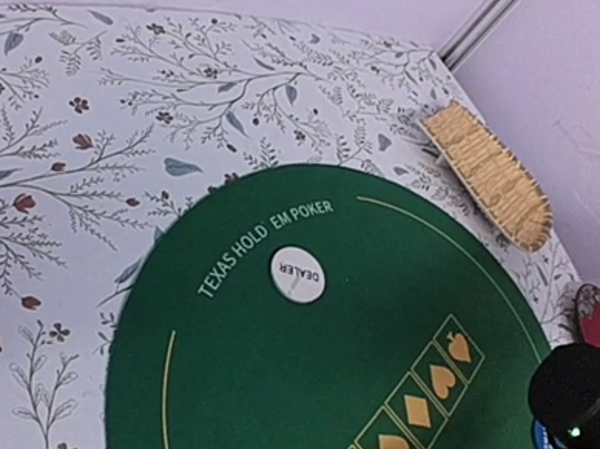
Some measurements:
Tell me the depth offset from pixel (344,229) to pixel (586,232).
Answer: It's 25.5 centimeters deeper.
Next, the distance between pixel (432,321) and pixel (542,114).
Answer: About 46.9 centimeters.
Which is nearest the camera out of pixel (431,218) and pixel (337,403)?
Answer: Pixel (337,403) is the nearer one.
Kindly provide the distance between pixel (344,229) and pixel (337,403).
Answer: My estimate is 16.1 centimeters.
